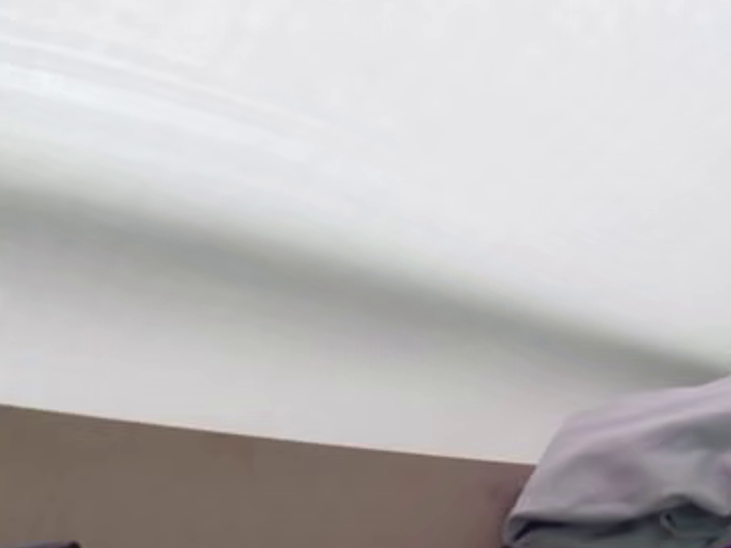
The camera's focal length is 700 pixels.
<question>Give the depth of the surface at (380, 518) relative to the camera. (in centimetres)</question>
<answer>60.4 centimetres.</answer>
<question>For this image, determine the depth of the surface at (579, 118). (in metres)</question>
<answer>0.517 metres.</answer>
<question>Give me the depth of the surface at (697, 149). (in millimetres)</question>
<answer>576 millimetres.</answer>
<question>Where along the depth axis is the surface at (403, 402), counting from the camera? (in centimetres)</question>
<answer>78.5 centimetres.</answer>
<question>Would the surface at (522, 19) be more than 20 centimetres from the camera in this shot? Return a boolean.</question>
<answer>True</answer>
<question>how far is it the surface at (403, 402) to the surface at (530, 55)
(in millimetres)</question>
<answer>447 millimetres.</answer>
